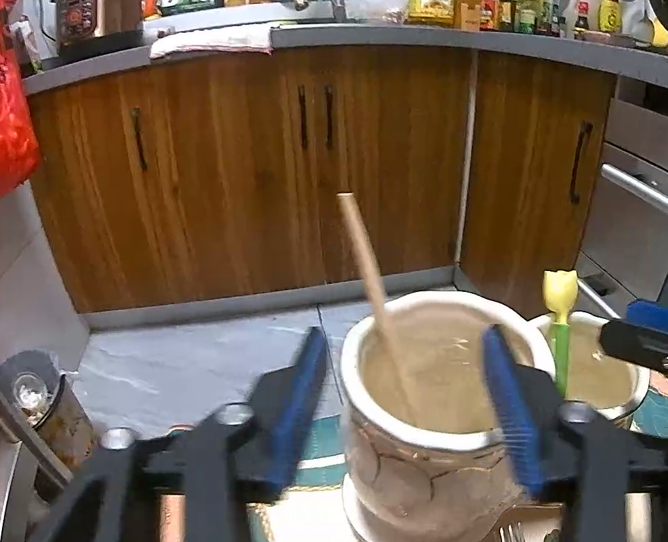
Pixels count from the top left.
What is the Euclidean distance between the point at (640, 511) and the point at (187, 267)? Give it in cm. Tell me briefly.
They're about 108.6 cm apart.
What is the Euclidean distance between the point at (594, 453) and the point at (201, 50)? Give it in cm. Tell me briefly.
They're about 92.8 cm apart.
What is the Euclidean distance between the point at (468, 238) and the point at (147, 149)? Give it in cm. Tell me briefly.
They're about 90.1 cm apart.
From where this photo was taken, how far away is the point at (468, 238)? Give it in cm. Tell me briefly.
The point at (468, 238) sits about 111.5 cm away.
